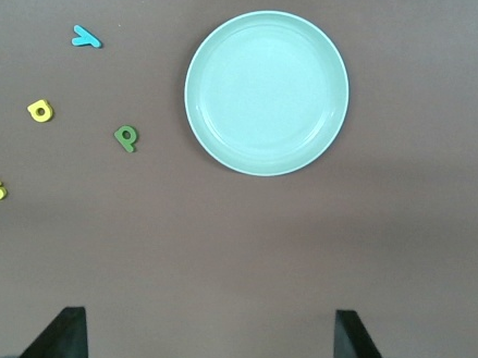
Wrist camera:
How far laterally do the gripper fingers have to travel to be aligned with the green plate seen at [267, 94] in cm?
right: 4.6
